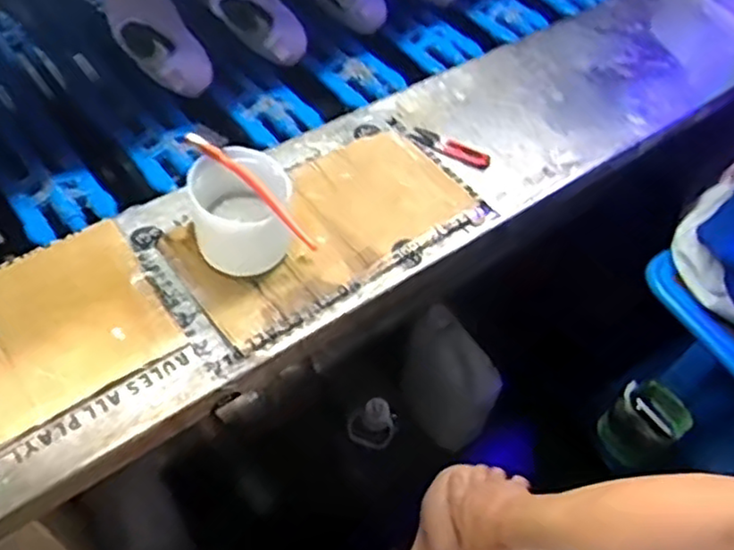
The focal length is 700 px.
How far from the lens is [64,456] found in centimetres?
58.1

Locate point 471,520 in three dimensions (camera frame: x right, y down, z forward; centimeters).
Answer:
(10.4, 24.2, 69.4)

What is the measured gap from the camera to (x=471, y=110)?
0.882 metres

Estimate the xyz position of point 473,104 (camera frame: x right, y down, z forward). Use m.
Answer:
(0.134, -0.216, 0.886)

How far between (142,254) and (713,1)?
92.1 centimetres

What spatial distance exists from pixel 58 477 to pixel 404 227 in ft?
1.339

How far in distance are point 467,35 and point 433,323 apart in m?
0.472

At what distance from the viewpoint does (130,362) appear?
2.064 ft

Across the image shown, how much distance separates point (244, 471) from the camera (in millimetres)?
1256

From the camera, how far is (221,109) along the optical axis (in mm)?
924

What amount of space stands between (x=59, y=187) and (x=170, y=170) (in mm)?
123

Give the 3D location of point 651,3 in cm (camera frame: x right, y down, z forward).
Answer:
(44.2, -42.2, 109.2)

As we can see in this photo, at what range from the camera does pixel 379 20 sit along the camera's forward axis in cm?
99.4

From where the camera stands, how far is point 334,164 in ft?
2.614

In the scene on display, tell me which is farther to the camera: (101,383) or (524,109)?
(524,109)

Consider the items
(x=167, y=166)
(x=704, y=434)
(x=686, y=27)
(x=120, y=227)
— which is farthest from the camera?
(x=704, y=434)

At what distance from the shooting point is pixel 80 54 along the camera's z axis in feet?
2.949

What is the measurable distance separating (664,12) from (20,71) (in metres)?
0.943

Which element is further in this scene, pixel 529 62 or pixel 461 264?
pixel 461 264

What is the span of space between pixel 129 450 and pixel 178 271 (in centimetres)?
18.0

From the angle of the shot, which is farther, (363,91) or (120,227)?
(363,91)

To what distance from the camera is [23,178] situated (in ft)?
2.620

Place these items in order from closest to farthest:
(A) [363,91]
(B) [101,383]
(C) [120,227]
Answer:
(B) [101,383], (C) [120,227], (A) [363,91]
